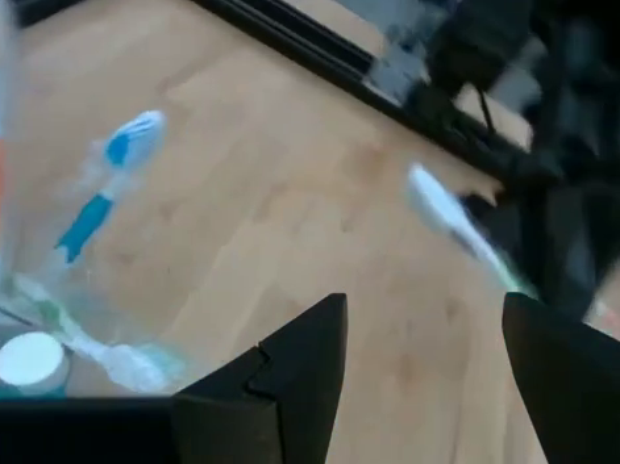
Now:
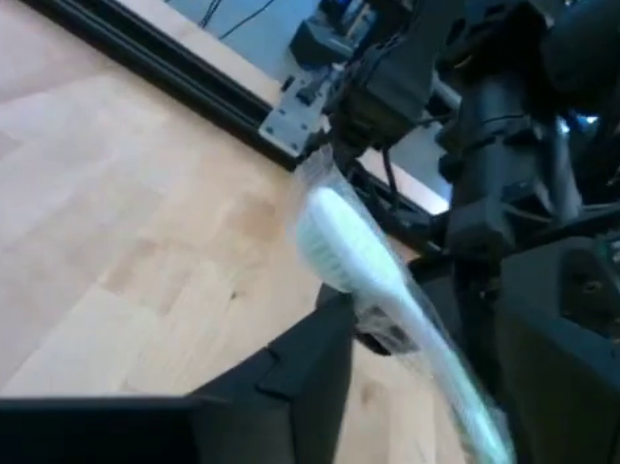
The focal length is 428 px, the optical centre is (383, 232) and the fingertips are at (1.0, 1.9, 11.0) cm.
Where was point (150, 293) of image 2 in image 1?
[284, 224]
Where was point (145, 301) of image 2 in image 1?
[280, 230]
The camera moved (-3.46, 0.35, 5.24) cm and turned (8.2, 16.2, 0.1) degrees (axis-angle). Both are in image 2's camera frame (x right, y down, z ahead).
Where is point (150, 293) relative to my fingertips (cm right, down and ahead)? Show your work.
In image 1: (284, 224)
Lens distortion: small
With the camera's turn undone = (284, 224) rotated by (-8.2, -16.2, -0.1) degrees = (142, 289)
Parallax in x = 142 - 150 = -8 px, too small to triangulate
Estimated depth ≈ 28.2 cm
Right of the camera ≈ -15.5 cm
Down from the camera ≈ 4.1 cm
Offset = (right, down, depth) - fingertips = (-15.5, 4.1, 28.2) - (1.0, 1.9, 11.0) = (-16.5, 2.2, 17.2) cm
Between the fingers? no
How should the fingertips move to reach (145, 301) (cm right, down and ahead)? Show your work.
In image 1: (280, 230)
Lens distortion: small
With the camera's turn undone = (280, 230) rotated by (-8.2, -16.2, -0.1) degrees = (136, 296)
Parallax in x = 136 - 145 = -9 px, too small to triangulate
Estimated depth ≈ 27.7 cm
Right of the camera ≈ -15.6 cm
Down from the camera ≈ 4.5 cm
Offset = (right, down, depth) - fingertips = (-15.6, 4.5, 27.7) - (1.0, 1.9, 11.0) = (-16.6, 2.6, 16.7) cm
Between the fingers? no
